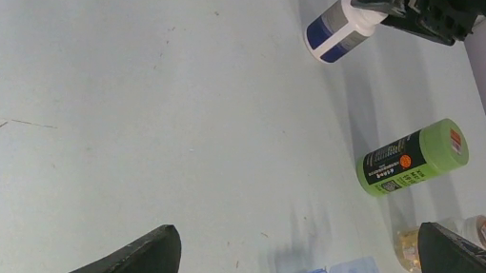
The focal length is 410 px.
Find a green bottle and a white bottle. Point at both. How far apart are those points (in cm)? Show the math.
Green bottle: pixel (430, 152), depth ≈ 38.7 cm
White bottle: pixel (343, 27), depth ≈ 42.5 cm
Gap across the image ≈ 15.5 cm
Depth gap = 42.5 - 38.7 = 3.8 cm
Straight-line distance = √(gap across the image² + depth gap²) = √(15.5² + 3.8²) = 16.0 cm
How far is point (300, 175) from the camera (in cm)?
39.1
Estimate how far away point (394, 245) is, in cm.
45.5
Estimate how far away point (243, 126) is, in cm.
36.2
